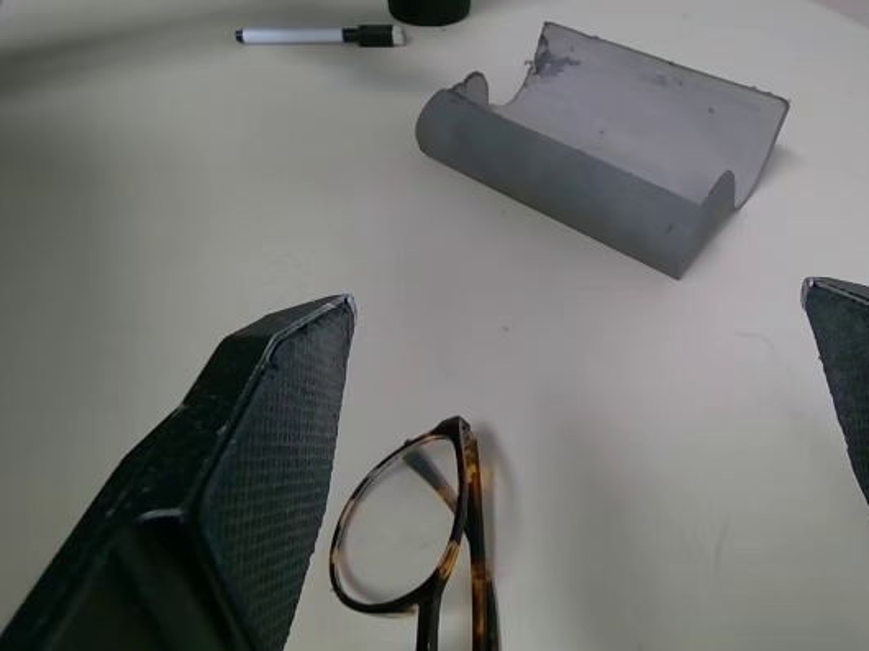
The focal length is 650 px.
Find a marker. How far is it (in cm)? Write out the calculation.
Position in the image: (373, 33)
Opposite edges: (236, 36), (404, 36)
Size in the image = 404 - 236 = 168 px
Physical size ≈ 11.0 cm
Distance = focal length × physical size / size in the image = 650 × 11.0 / 168 = 42.6 cm
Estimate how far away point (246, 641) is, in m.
0.065
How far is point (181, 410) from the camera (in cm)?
6.6
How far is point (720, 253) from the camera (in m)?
0.288
